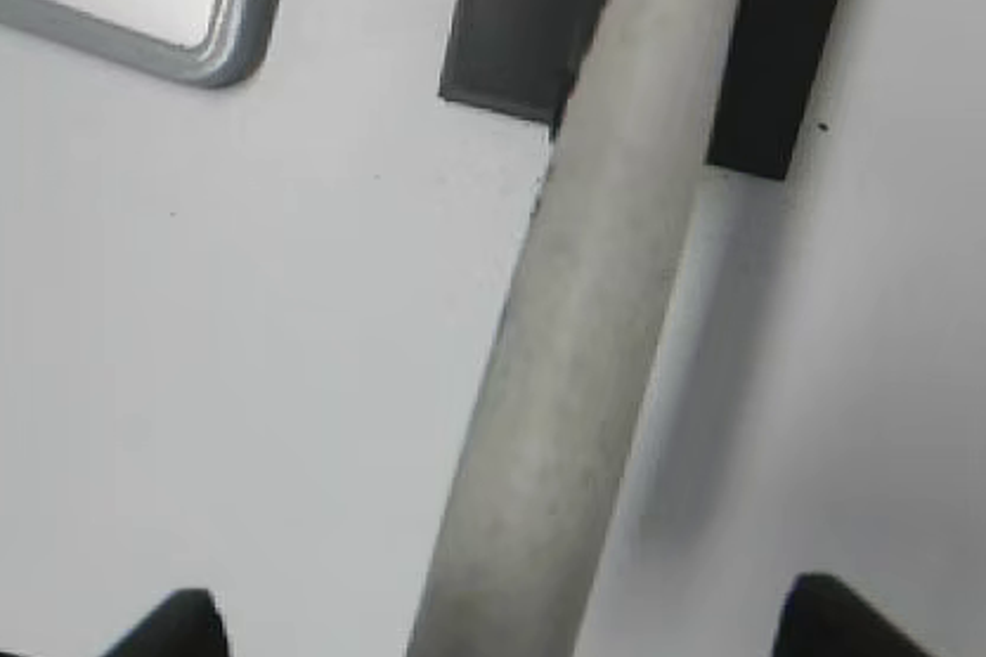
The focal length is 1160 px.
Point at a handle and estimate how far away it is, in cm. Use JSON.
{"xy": [549, 417], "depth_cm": 12.0}
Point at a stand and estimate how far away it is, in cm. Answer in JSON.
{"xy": [535, 3], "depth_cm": 24.8}
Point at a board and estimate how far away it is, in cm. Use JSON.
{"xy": [202, 41], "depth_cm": 25.2}
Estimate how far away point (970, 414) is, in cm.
26.9
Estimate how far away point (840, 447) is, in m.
0.274
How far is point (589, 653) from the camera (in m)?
0.293
